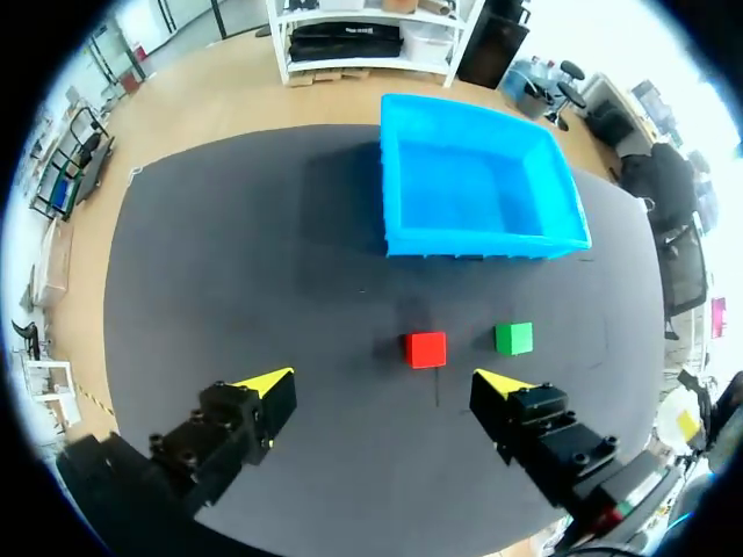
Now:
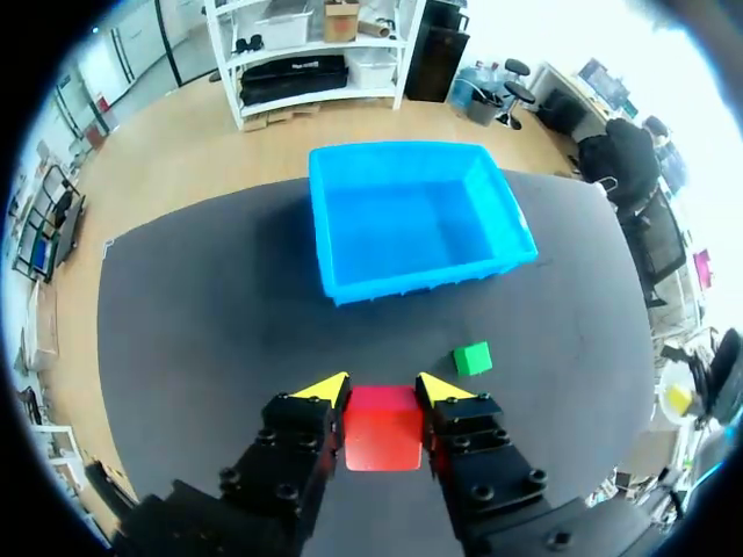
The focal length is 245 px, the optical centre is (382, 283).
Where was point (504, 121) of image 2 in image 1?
[552, 119]
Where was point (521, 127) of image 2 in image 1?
[568, 129]
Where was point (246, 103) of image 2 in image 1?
[294, 59]
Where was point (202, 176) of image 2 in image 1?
[240, 125]
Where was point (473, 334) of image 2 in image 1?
[516, 313]
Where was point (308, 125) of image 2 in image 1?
[355, 88]
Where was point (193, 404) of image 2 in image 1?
[203, 345]
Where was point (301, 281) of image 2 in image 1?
[350, 225]
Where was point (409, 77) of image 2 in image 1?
[463, 58]
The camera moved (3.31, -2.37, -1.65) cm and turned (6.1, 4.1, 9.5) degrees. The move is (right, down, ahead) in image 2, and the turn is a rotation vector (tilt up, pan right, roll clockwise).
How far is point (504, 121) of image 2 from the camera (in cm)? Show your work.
Same point in image 1: (552, 119)
Lens distortion: too large to triangulate
Estimated depth: about 159.6 cm
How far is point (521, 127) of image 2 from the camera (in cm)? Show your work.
Same point in image 1: (568, 129)
Lens distortion: too large to triangulate
Estimated depth: about 165.7 cm
